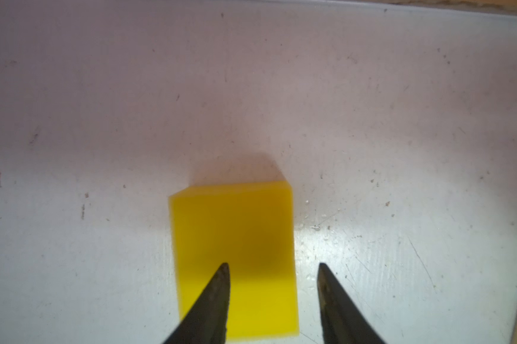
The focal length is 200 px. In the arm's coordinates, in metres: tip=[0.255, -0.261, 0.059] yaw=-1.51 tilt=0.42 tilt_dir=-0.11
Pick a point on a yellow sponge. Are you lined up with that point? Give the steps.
Yellow sponge: pixel (232, 228)
Going straight down, the gripper lands at: (268, 254)
Error right in the picture: about -0.020 m
Error up in the picture: about 0.015 m
Picture right, in the arm's axes = (cos(yaw), sin(yaw)) = (cos(-1.51), sin(-1.51)) = (0.061, -0.998)
Picture up, in the arm's axes = (-sin(yaw), cos(yaw)) = (0.998, 0.061)
Move = error right * picture right + error up * picture up = -0.020 * (0.061, -0.998) + 0.015 * (0.998, 0.061) = (0.014, 0.021) m
Target = tip + move = (0.255, -0.261) + (0.014, 0.021) = (0.269, -0.240) m
Length of the move = sqrt(0.014^2 + 0.021^2) = 0.025 m
Lined up (within 0.02 m)? 0.025 >= 0.02, so no
